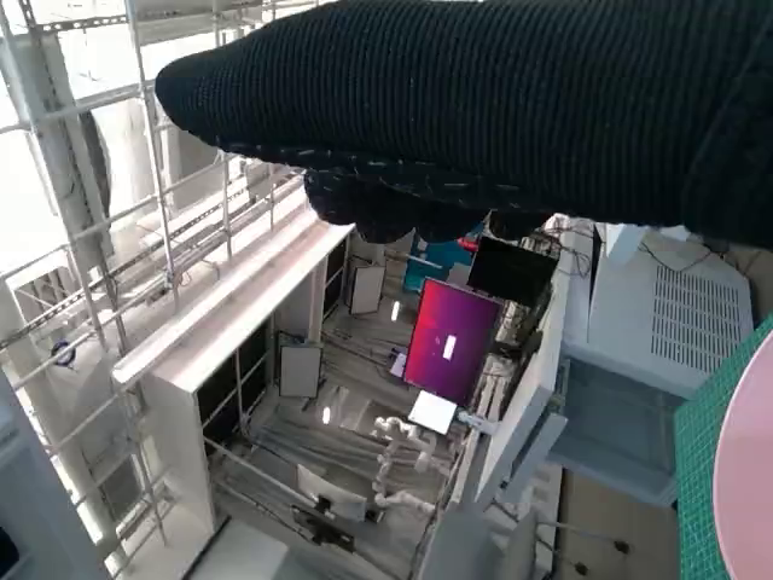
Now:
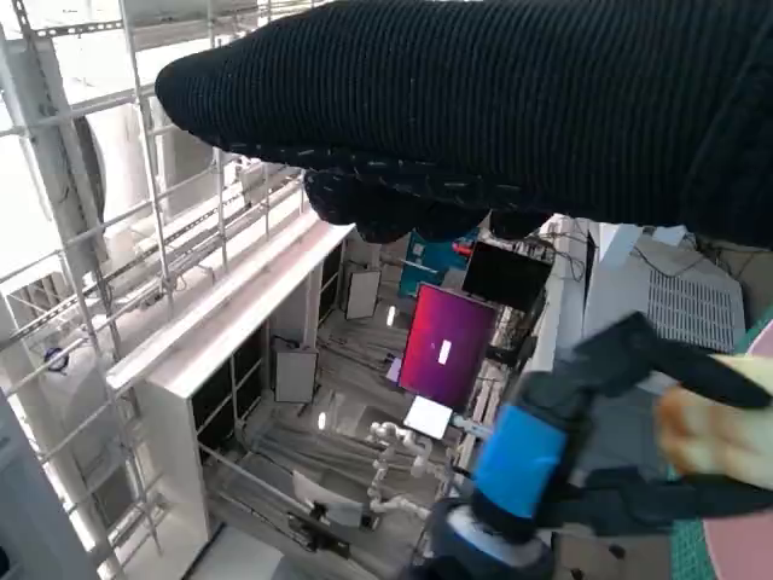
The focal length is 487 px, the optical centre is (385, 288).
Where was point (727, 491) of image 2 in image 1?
moved
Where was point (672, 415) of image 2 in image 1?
moved
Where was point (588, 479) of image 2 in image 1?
moved
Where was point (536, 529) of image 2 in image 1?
moved
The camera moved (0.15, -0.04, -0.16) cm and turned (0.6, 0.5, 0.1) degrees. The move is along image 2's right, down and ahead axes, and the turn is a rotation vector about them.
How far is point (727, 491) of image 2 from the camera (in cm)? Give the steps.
Match in image 1: it moved, so can't triangulate
Depth ~ 19.5 cm
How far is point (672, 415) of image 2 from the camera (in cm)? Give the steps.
Match in image 1: it moved, so can't triangulate
Depth ~ 21.9 cm
